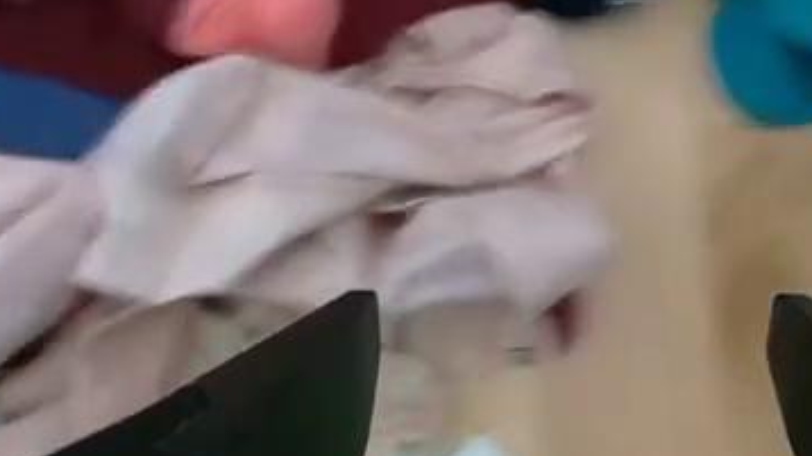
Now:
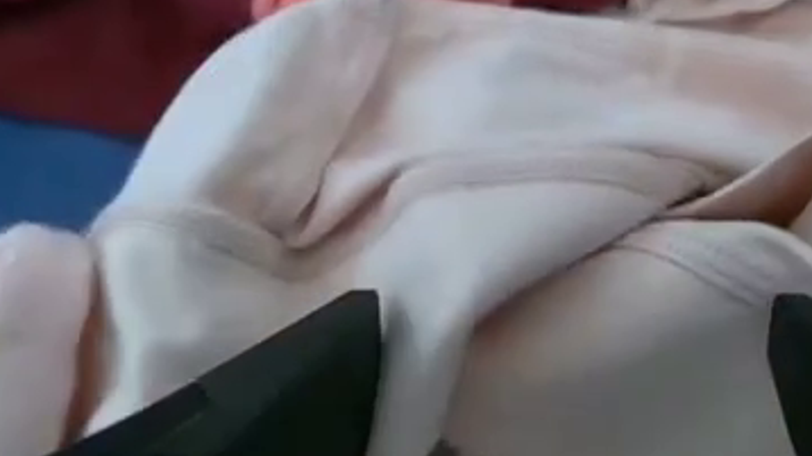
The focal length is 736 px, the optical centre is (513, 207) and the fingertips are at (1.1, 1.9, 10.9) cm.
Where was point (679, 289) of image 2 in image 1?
[377, 243]
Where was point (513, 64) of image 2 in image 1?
[318, 112]
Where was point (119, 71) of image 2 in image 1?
[80, 48]
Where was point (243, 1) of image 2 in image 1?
[165, 22]
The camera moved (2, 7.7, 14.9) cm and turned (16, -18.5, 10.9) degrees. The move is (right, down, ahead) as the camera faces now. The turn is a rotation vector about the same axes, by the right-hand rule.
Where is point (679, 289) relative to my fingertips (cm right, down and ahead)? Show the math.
Same point in image 1: (377, 243)
Lens distortion: small
Corrected for the turn = (377, 243) rotated by (-16, 18.5, -10.9) degrees = (647, 461)
Disparity in y = 461 - 289 = 172 px
Pixels from centre = 461 - 207 = 254 px
Depth = (focal length * move down - pixels from centre * move ahead) / disparity = (736 * 7.7 - 254 * 14.9) / 172 = (5667.2 - 3784.6) / 172 = 1882.6 / 172 = 10.9 cm
Right of the camera = (x - centre x) * depth / focal length = (679 - 513) * 10.9 / 736 = 2.5 cm
Down from the camera = (y - centre y) * depth / focal length = (289 - 207) * 10.9 / 736 = 1.2 cm
From the fingertips = (right, down, depth) - fingertips = (2.5, 1.2, 10.9) - (1.1, 1.9, 10.9) = (1.4, -0.7, 0.0) cm
Between the fingers? yes
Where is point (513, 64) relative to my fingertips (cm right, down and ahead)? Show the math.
Same point in image 1: (318, 112)
Lens distortion: small
Corrected for the turn = (318, 112) rotated by (-16, 18.5, -10.9) degrees = (565, 334)
Disparity in y = 334 - 64 = 270 px
Pixels from centre = 334 - 207 = 127 px
Depth = (focal length * move down - pixels from centre * move ahead) / disparity = (736 * 7.7 - 127 * 14.9) / 270 = (5667.2 - 1892.3) / 270 = 3774.9 / 270 = 14.0 cm
Right of the camera = (x - centre x) * depth / focal length = (513 - 513) * 14.0 / 736 = 0.0 cm
Down from the camera = (y - centre y) * depth / focal length = (64 - 207) * 14.0 / 736 = -2.7 cm
From the fingertips = (right, down, depth) - fingertips = (0.0, -2.7, 14.0) - (1.1, 1.9, 10.9) = (-1.1, -4.6, 3.1) cm
Between the fingers? no
